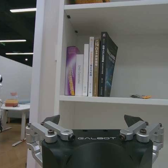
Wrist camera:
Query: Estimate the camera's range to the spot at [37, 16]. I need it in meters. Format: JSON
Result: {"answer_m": 0.815}
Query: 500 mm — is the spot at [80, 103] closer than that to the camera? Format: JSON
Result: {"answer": false}
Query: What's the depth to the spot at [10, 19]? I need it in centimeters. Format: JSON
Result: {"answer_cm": 463.4}
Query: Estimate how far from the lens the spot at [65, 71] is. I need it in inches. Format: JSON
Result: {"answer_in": 22.4}
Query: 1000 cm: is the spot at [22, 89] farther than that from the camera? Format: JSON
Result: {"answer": false}
